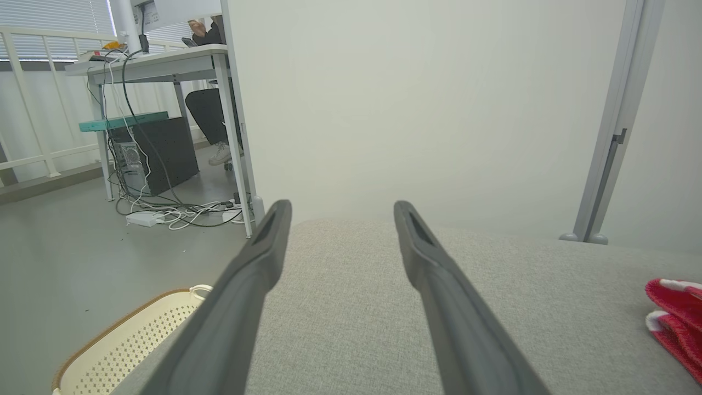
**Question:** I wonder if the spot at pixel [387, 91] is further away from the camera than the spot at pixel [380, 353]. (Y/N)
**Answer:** Y

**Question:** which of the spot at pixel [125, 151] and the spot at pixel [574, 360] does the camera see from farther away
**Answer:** spot at pixel [125, 151]

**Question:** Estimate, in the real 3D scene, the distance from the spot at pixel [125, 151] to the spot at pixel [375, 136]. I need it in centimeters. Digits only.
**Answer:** 166.5

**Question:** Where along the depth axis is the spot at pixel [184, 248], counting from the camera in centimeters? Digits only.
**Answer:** 110.7

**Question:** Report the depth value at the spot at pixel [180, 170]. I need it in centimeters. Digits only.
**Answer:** 185.1

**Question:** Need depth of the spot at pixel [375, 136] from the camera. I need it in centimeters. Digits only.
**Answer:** 74.6

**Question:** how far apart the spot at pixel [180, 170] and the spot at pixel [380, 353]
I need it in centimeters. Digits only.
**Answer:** 204.5

